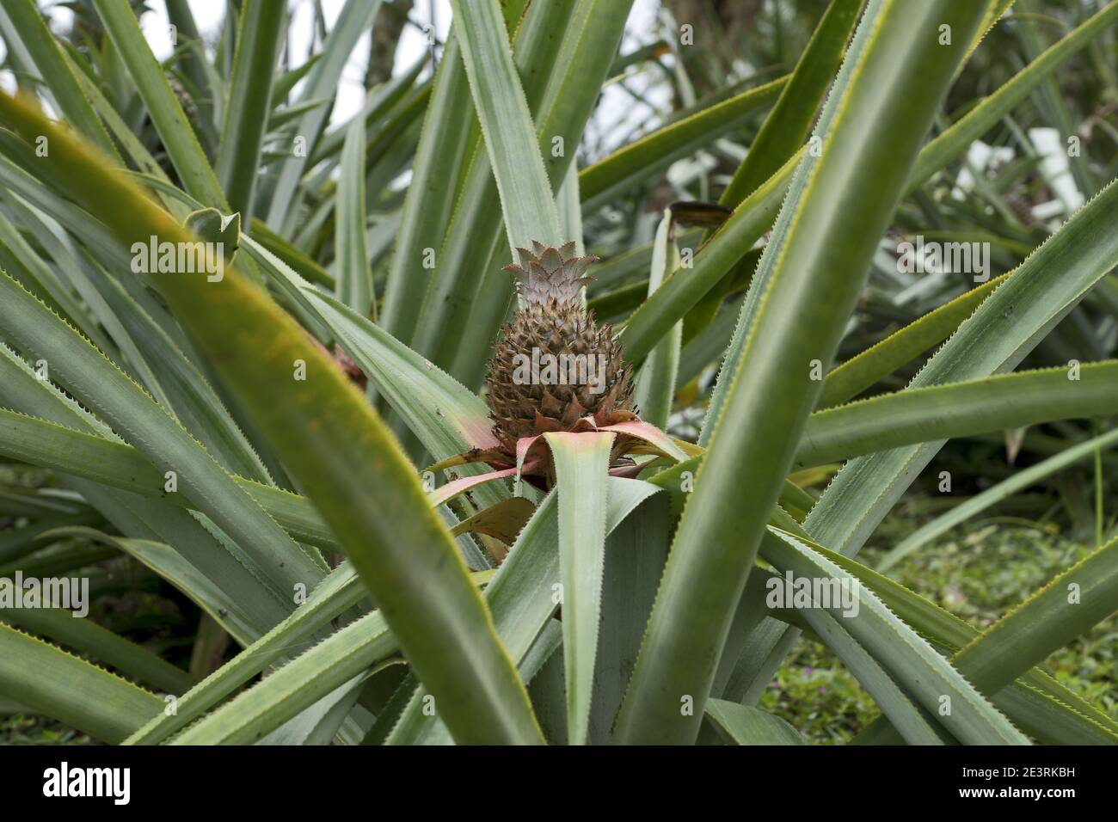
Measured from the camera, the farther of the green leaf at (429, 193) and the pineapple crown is the green leaf.
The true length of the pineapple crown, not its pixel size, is 2.5 inches.
